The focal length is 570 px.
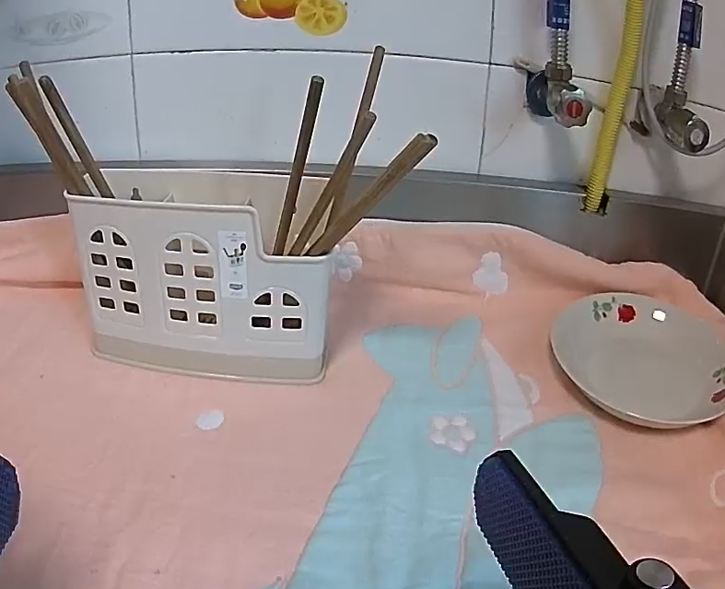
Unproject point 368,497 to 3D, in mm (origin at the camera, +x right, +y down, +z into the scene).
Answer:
(7, 126, 339)

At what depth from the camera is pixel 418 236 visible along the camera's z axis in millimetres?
529

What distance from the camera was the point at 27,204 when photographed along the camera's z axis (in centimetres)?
50.4

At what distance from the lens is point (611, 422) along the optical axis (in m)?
0.413

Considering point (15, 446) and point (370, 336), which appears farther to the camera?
point (370, 336)

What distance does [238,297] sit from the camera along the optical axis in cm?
39.0

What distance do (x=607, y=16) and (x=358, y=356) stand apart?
0.393 meters

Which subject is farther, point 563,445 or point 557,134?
point 557,134

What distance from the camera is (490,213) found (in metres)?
0.529

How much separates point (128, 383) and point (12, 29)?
36.9 cm

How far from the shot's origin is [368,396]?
16.73 inches

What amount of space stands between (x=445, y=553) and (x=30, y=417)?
0.301 metres

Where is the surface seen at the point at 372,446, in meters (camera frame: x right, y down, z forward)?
(0.009, 0.103, 0.380)

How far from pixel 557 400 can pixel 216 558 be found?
0.948ft

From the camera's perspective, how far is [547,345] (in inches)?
19.55

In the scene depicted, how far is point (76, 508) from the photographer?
297 millimetres

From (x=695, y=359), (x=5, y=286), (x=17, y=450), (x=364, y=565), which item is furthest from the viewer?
(x=5, y=286)
